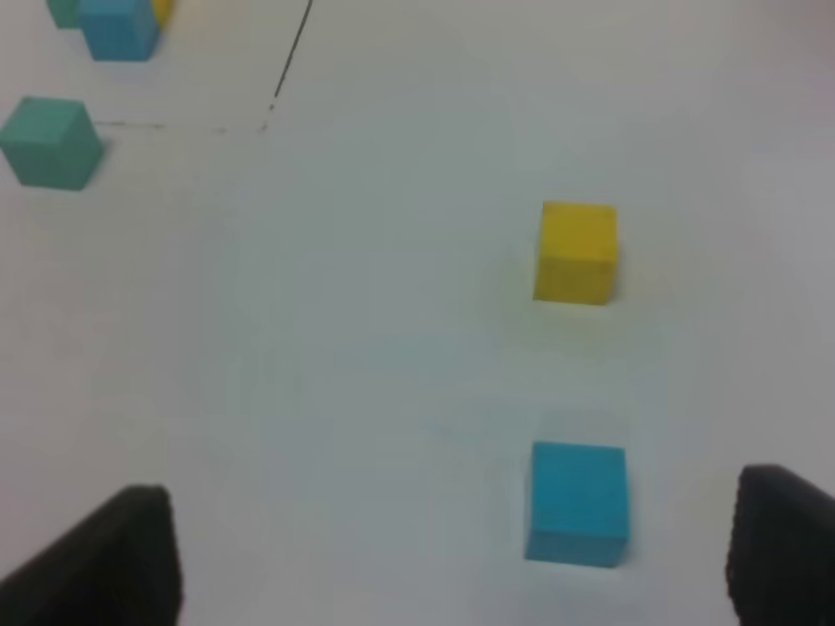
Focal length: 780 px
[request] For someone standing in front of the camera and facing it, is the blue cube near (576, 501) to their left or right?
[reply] Left.
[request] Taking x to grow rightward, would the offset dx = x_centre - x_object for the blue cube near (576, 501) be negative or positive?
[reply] Negative.
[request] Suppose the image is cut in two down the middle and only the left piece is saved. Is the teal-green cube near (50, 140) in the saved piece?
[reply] Yes.
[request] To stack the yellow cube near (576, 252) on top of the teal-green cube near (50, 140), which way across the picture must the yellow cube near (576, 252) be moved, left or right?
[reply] Left.
